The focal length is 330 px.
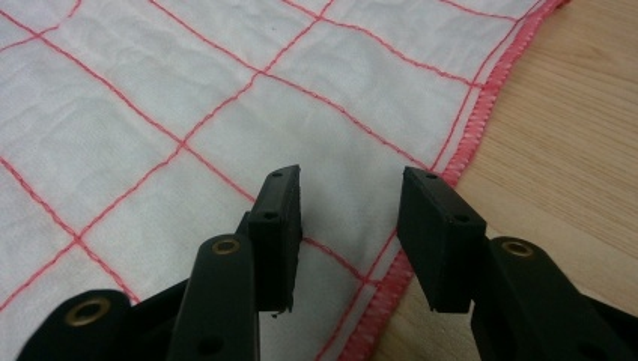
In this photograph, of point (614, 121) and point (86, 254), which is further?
point (614, 121)

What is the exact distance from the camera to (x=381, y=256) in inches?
4.21

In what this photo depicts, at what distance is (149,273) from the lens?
0.337 feet

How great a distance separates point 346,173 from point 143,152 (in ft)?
0.25

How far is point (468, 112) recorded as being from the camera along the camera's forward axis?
13.5cm

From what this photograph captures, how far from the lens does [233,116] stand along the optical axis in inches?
5.16

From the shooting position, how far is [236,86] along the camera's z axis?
138mm

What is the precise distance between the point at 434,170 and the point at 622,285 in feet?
0.22

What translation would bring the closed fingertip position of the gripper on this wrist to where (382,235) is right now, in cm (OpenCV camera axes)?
(1.3, 1.2, -0.2)

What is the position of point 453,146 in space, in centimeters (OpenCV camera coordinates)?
(5.3, -1.3, 12.7)

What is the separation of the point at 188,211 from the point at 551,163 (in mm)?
135

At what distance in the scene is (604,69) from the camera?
0.15 metres

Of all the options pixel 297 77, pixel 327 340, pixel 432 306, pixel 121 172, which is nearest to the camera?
pixel 432 306

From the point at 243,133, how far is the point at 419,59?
86 millimetres

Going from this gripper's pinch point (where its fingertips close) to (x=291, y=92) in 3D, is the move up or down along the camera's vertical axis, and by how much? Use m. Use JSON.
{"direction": "up", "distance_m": 0.043}

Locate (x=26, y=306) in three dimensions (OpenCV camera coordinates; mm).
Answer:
(-88, 38, 98)

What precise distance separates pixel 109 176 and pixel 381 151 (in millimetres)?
101

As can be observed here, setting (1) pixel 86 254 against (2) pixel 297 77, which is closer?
(1) pixel 86 254

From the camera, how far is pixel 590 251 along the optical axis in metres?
0.11

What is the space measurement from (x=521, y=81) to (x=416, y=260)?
0.11 meters

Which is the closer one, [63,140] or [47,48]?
[63,140]

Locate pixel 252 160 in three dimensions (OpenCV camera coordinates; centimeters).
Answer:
(-2.5, -0.7, 12.2)

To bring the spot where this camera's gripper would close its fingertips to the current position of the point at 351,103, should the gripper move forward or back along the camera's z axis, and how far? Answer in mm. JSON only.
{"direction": "forward", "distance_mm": 23}

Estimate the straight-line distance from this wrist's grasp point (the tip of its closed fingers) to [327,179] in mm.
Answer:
11

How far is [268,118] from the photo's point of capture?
0.13m

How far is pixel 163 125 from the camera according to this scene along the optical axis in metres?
0.13

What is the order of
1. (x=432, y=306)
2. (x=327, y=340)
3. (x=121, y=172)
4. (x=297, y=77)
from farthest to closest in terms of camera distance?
(x=297, y=77)
(x=121, y=172)
(x=327, y=340)
(x=432, y=306)
